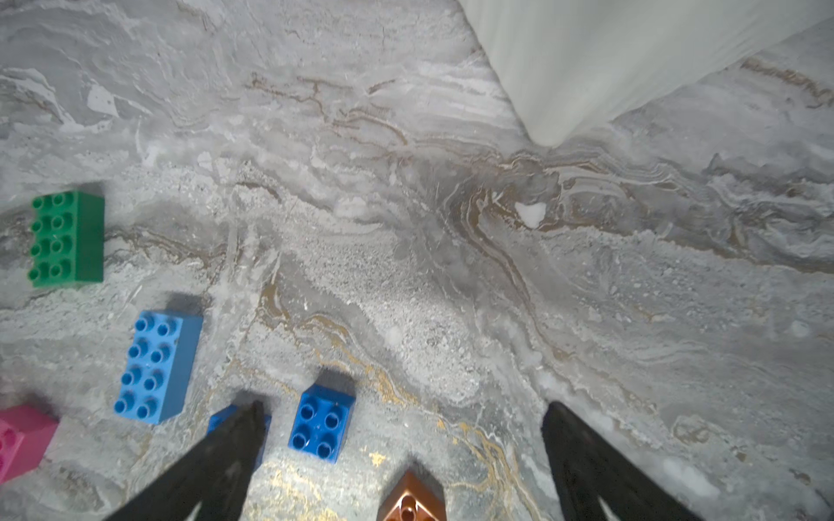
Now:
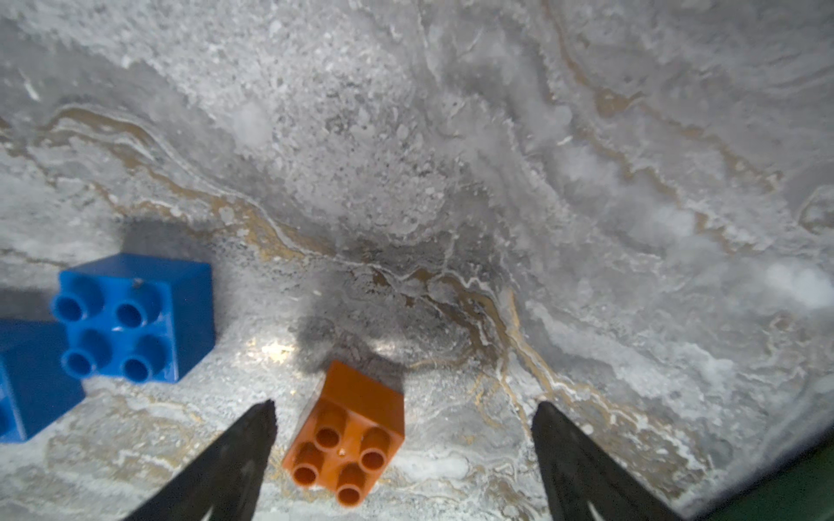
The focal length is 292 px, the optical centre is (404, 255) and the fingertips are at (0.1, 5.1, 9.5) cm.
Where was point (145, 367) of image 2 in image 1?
[329, 451]
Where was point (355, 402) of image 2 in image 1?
[421, 499]
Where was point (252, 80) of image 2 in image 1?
[398, 318]
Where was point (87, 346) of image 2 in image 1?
[303, 433]
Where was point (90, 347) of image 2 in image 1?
[304, 434]
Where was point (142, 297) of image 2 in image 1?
[337, 413]
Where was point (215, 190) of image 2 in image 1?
[369, 361]
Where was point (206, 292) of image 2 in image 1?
[351, 414]
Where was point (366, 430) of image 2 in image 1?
[427, 518]
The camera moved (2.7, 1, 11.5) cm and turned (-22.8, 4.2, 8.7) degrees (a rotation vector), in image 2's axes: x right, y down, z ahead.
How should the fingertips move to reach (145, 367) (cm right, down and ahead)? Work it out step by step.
In image 1: (329, 451)
Lens distortion: small
With the camera's turn undone = (329, 451) rotated by (22.8, -4.2, -8.7) degrees = (338, 323)
Parallax in x = 338 - 145 = 193 px
Pixels from centre = 338 - 404 = -66 px
Depth = (focal length · move right - pixels from centre · move ahead) / parallax = (292 · 2.7 - (-66) · 11.5) / 193 = (788.4 - (-759)) / 193 = 1547.4 / 193 = 8.0 cm
Right of the camera ≈ -7.1 cm
Down from the camera ≈ 2.9 cm
Offset = (right, down, depth) - fingertips = (-7.1, 2.9, 8.0) - (0.1, 5.1, 9.5) = (-7.2, -2.2, -1.5) cm
Between the fingers? no
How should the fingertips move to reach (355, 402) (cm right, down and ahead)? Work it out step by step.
In image 1: (421, 499)
Lens distortion: small
With the camera's turn undone = (421, 499) rotated by (22.8, -4.2, -8.7) degrees = (420, 342)
Parallax in x = 420 - 355 = 65 px
Pixels from centre = 420 - 404 = 16 px
Depth = (focal length · move right - pixels from centre · move ahead) / parallax = (292 · 2.7 - 16 · 11.5) / 65 = (788.4 - 184) / 65 = 604.4 / 65 = 9.3 cm
Right of the camera ≈ -1.6 cm
Down from the camera ≈ 4.4 cm
Offset = (right, down, depth) - fingertips = (-1.6, 4.4, 9.3) - (0.1, 5.1, 9.5) = (-1.7, -0.7, -0.2) cm
Between the fingers? yes
